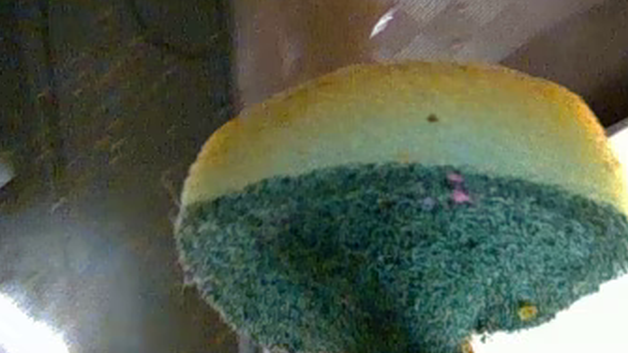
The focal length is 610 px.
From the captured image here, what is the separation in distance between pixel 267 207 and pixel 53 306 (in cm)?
18.8

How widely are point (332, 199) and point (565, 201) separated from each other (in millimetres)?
24

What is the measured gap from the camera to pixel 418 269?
0.215 feet

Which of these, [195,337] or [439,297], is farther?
[195,337]

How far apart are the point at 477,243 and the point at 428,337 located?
0.048 ft

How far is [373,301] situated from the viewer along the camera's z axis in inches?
2.74

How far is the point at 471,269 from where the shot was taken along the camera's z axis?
0.067 m

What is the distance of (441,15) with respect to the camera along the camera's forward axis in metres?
0.173

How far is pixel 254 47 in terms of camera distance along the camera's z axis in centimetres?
17.7

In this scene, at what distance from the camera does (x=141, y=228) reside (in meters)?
0.210

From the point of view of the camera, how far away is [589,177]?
0.060 metres

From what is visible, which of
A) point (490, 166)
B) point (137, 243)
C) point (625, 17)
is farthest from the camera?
point (137, 243)

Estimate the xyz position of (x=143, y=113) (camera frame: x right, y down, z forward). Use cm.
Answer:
(-5.0, -1.9, 19.3)

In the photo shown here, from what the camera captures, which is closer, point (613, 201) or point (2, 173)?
point (613, 201)

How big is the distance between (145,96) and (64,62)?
0.024 metres

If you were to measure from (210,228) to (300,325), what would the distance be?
2.2 centimetres

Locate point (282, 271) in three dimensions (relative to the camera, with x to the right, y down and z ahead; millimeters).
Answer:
(-3, 10, 69)

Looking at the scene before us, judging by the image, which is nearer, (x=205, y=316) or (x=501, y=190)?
(x=501, y=190)

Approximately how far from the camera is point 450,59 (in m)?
0.178

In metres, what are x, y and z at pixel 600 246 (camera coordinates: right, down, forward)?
(0.033, 0.008, 0.067)

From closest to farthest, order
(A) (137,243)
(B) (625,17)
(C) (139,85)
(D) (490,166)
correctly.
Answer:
(D) (490,166)
(B) (625,17)
(C) (139,85)
(A) (137,243)

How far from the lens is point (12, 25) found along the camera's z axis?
18.6 cm

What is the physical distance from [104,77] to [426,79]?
15.0 centimetres
